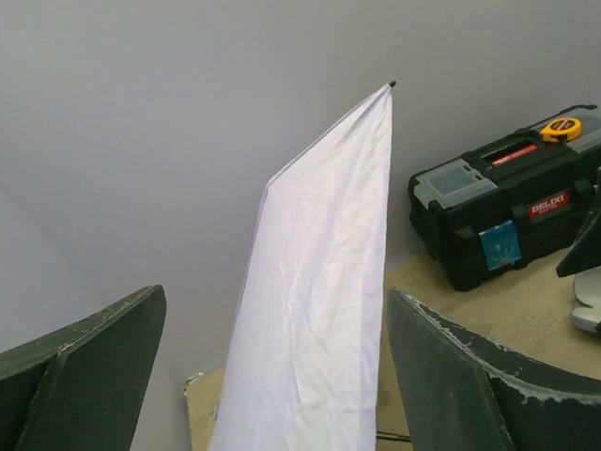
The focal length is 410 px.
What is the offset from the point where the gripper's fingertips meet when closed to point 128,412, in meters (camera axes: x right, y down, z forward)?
(-0.040, 0.028, -0.034)

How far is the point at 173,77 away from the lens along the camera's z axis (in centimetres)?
69.3

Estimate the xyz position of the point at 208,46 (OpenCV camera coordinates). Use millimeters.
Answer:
(-158, -308, 693)

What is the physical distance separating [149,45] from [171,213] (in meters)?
0.300

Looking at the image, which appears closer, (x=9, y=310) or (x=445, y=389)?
(x=445, y=389)

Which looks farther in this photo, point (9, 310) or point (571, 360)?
point (571, 360)

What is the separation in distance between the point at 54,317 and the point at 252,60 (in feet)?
1.768

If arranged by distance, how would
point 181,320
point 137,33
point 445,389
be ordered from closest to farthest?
point 445,389 → point 137,33 → point 181,320

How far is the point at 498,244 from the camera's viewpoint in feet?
2.460

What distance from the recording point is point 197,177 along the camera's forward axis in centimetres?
77.3

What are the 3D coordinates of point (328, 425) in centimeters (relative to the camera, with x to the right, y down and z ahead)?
(1.5, 11.2, 22.5)

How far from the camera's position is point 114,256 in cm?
77.9

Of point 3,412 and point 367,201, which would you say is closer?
point 3,412

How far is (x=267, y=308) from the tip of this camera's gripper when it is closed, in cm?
16.2

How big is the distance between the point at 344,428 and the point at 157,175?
25.07 inches

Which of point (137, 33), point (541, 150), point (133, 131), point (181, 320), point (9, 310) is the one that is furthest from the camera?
point (181, 320)

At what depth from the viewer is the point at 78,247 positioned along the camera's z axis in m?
0.750

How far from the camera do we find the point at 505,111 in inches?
36.49

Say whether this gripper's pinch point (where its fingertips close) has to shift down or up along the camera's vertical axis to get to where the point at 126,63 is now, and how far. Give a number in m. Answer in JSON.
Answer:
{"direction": "up", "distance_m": 0.293}

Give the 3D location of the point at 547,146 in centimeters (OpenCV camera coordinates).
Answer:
(47.0, -15.1, 77.2)

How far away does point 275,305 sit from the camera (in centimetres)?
30.0

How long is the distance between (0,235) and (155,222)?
25.0cm

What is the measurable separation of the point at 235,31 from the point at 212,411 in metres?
0.745

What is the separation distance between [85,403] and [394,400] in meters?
0.712

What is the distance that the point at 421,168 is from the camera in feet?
3.006

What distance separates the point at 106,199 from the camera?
0.733m

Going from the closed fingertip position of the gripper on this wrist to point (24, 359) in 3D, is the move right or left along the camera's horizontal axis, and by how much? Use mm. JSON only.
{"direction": "left", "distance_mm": 46}
